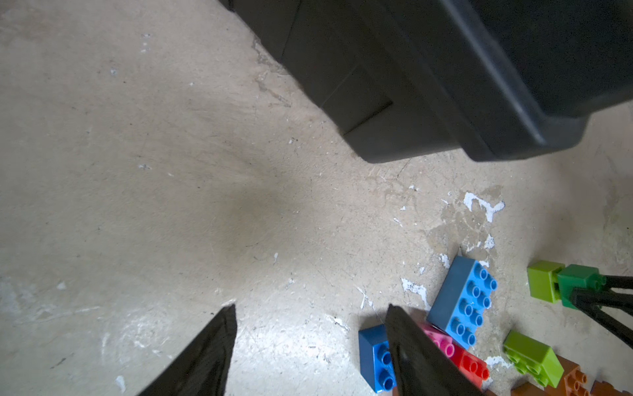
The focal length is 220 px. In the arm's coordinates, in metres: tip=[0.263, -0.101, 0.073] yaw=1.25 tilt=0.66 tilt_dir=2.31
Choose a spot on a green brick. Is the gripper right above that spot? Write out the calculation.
Green brick: pixel (532, 356)
Going straight down, the gripper lands at: (282, 280)
Error right in the picture ≈ 0.230 m
Error up in the picture ≈ -0.081 m
Picture right, in the arm's axes = (cos(yaw), sin(yaw)) = (cos(1.25), sin(1.25)) = (0.315, 0.949)
Picture up, in the arm's axes = (-sin(yaw), cos(yaw)) = (-0.949, 0.315)
Move = error right · picture right + error up · picture up = 0.230 · (0.315, 0.949) + (-0.081) · (-0.949, 0.315) = (0.149, 0.193) m
Target = tip + move = (0.263, -0.101) + (0.149, 0.193) = (0.412, 0.092) m
Distance to move = √(0.149² + 0.193²) = 0.244 m
Lined up (within 0.02 m)? 0.244 ≥ 0.02, so no
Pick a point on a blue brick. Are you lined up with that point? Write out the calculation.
Blue brick: pixel (462, 301)
Going straight down, the gripper lands at: (282, 280)
Error right in the picture ≈ 0.147 m
Error up in the picture ≈ -0.025 m
Picture right, in the arm's axes = (cos(yaw), sin(yaw)) = (cos(1.25), sin(1.25)) = (0.315, 0.949)
Picture up, in the arm's axes = (-sin(yaw), cos(yaw)) = (-0.949, 0.315)
Move = error right · picture right + error up · picture up = 0.147 · (0.315, 0.949) + (-0.025) · (-0.949, 0.315) = (0.070, 0.132) m
Target = tip + move = (0.263, -0.101) + (0.070, 0.132) = (0.333, 0.031) m
Distance to move = √(0.070² + 0.132²) = 0.149 m
Lined up (within 0.02 m)? 0.149 ≥ 0.02, so no
